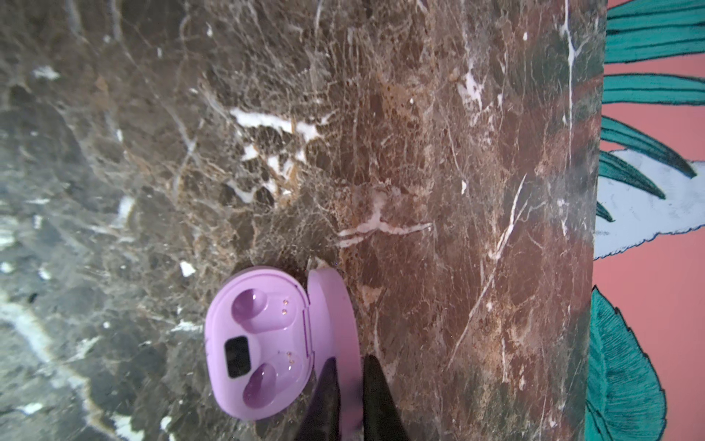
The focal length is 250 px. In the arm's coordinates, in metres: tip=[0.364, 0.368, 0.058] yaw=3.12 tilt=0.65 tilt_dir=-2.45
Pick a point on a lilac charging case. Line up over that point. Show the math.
Lilac charging case: pixel (275, 331)
Where the gripper would land: (324, 346)
Gap right in the image ≈ -0.021 m
Gap up in the image ≈ 0.011 m
Image right, in the arm's axes = (cos(yaw), sin(yaw)) = (cos(3.12), sin(3.12)) = (-1.000, 0.022)
Image up, in the arm's axes = (-sin(yaw), cos(yaw)) = (-0.022, -1.000)
Move = gap right × image right + gap up × image up = -0.021 × (-1.000, 0.022) + 0.011 × (-0.022, -1.000) = (0.021, -0.011) m
Target = tip + move = (0.364, 0.368) + (0.021, -0.011) = (0.385, 0.357) m
Distance to move = √(0.021² + (-0.011)²) = 0.024 m
Lined up to begin with (within 0.02 m)? 0.024 ≥ 0.02, so no
